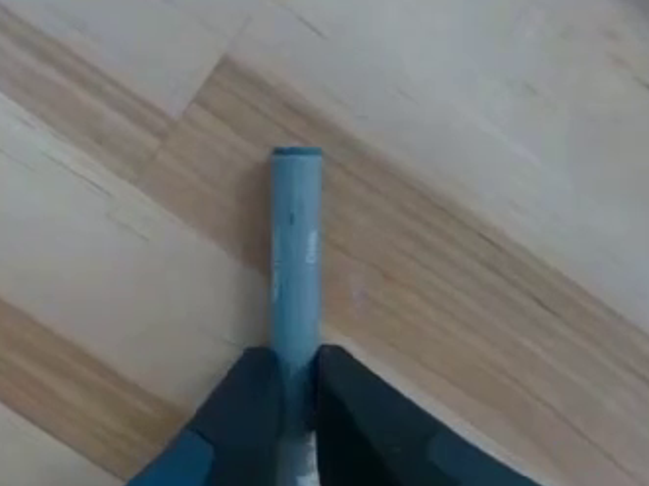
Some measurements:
<question>Is the camera more than 6 cm away from the spot at [81, 159]? Yes or no?</question>
<answer>Yes</answer>
<question>Let me check the distance from the spot at [522, 277] to the spot at [489, 151].</question>
<answer>The segment joining the spot at [522, 277] and the spot at [489, 151] has a length of 2.2 cm.</answer>
<question>Give me the range from the camera to the spot at [265, 263].</question>
<answer>From the viewpoint of this photo, the spot at [265, 263] is 10.3 cm away.</answer>
